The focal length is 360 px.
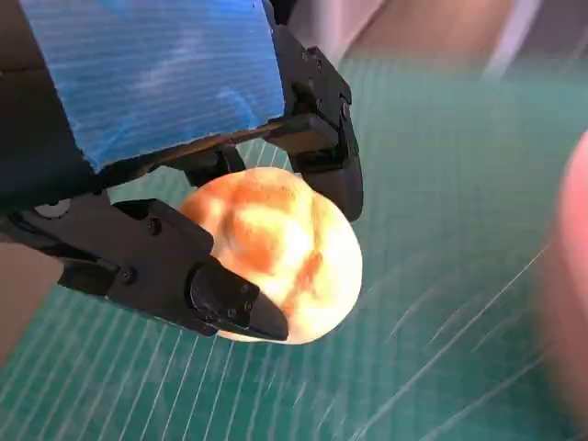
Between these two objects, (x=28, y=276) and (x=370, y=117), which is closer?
(x=28, y=276)

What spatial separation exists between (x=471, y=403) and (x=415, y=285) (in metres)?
0.067

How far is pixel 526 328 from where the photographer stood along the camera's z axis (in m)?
0.198

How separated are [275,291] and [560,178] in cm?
25.9

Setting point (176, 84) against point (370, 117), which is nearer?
point (176, 84)

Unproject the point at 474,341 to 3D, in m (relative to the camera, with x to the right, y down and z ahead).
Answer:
(0.099, 0.065, 0.195)

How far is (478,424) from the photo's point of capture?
0.562 feet

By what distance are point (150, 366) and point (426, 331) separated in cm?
15.2

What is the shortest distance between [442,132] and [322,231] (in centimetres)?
22.8

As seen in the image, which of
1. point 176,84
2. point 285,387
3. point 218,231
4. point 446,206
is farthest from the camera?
point 446,206

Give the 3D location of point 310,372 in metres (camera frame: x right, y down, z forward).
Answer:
(0.009, 0.079, 0.188)

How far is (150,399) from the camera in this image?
18.2 centimetres

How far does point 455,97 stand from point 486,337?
0.751ft

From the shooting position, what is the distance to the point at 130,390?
0.185 m

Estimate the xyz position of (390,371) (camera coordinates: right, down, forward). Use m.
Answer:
(0.051, 0.078, 0.187)

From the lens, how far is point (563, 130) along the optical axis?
298 millimetres

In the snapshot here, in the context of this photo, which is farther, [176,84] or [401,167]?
[401,167]

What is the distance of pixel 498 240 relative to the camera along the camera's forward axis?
234 mm

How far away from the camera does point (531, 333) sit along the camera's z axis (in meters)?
0.196

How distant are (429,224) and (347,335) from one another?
9.8cm

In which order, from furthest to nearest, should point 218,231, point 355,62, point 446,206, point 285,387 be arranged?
point 355,62 → point 446,206 → point 285,387 → point 218,231

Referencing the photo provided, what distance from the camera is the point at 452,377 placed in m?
0.184

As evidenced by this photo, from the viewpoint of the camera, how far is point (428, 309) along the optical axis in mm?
207
